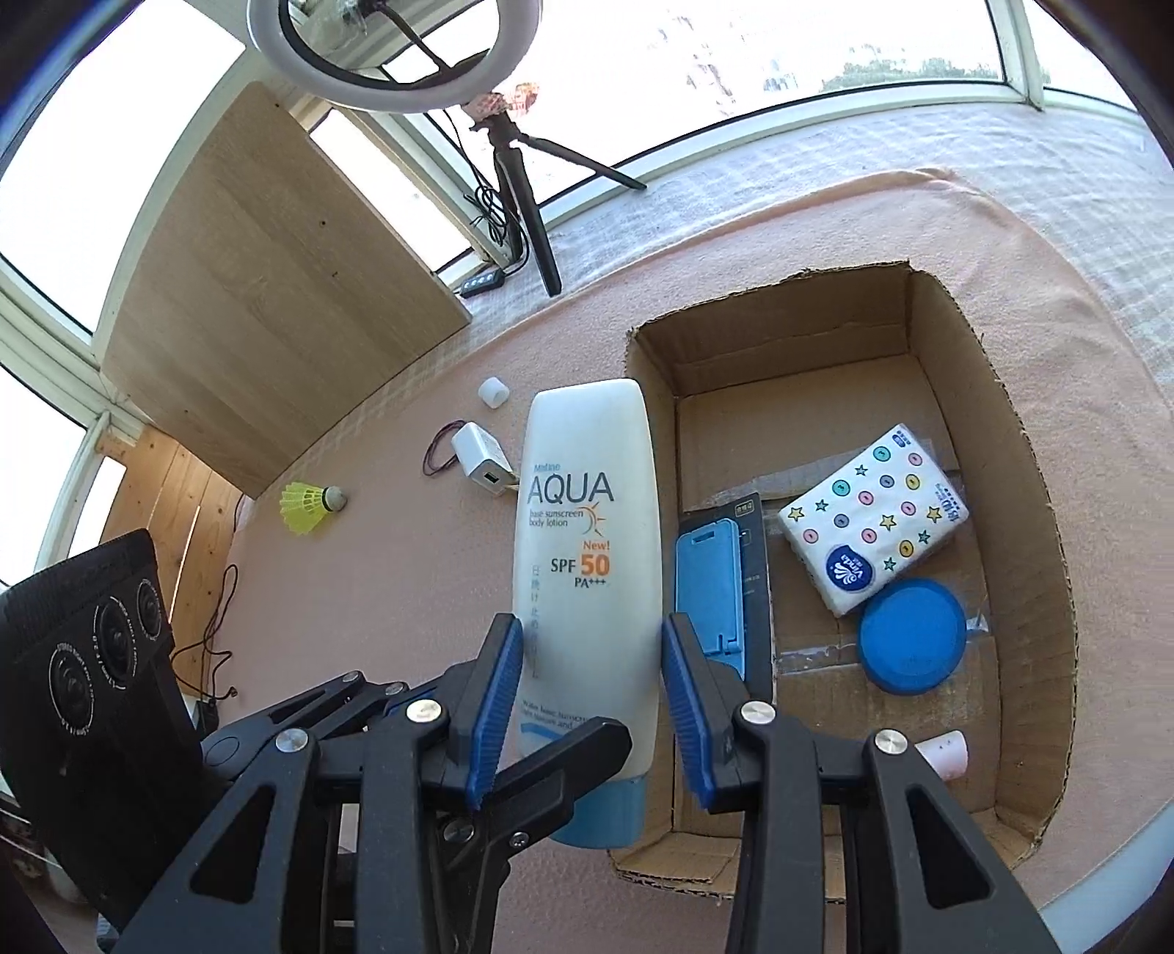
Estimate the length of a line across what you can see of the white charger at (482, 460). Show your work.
Physical size ≈ 5.7 cm
Edges: (463, 426), (501, 493)
Size in pixels = √((501 − 463)² + (493 − 426)²) = 77 px
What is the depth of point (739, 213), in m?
0.33
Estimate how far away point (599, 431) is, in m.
0.12
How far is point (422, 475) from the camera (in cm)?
38.7
